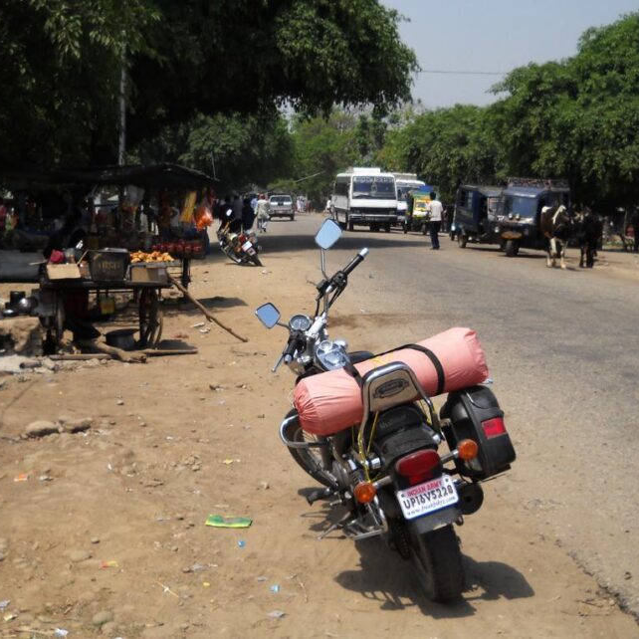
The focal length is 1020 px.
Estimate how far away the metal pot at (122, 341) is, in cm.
1203.9
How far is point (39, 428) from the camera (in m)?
7.672
